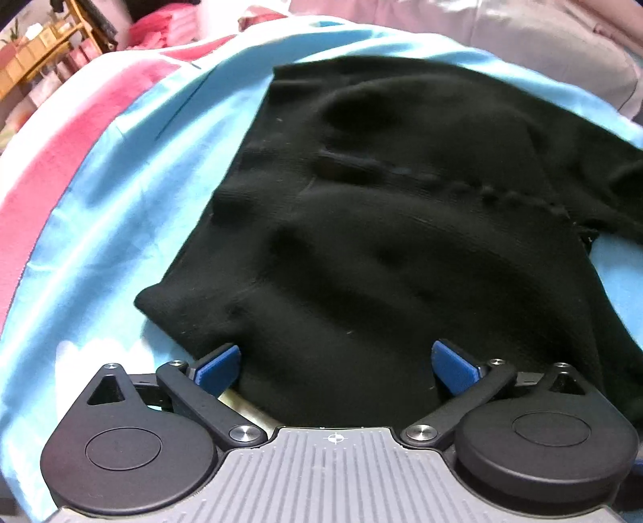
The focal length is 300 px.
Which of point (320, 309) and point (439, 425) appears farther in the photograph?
point (320, 309)

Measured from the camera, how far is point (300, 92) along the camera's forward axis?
21.0cm

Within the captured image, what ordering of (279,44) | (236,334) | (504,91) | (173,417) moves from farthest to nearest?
(279,44), (504,91), (236,334), (173,417)

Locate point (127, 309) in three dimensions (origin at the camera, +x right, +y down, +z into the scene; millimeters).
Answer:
(-132, 24, 159)

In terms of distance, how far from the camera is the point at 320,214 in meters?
0.17

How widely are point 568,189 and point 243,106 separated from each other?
27.5 centimetres

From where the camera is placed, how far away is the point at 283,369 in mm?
136

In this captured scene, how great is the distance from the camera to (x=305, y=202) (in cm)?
17.1

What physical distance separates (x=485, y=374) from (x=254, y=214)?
0.479ft

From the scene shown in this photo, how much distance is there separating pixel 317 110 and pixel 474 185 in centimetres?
12.4

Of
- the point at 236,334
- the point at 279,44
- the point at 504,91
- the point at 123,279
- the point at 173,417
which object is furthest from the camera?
the point at 279,44

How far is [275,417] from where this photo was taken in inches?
5.22

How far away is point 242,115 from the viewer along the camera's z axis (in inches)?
8.59

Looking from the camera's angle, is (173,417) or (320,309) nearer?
(173,417)

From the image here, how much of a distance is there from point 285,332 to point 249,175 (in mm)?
108

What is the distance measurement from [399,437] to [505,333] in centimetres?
9.8

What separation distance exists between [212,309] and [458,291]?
0.12 m

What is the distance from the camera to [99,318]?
154mm

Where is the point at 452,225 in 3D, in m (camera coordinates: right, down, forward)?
(0.065, -0.025, 0.151)

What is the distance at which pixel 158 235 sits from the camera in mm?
180

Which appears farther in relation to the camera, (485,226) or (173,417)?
(485,226)

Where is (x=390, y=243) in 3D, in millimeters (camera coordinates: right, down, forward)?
(31, -15, 154)

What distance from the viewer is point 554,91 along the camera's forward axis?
0.20m
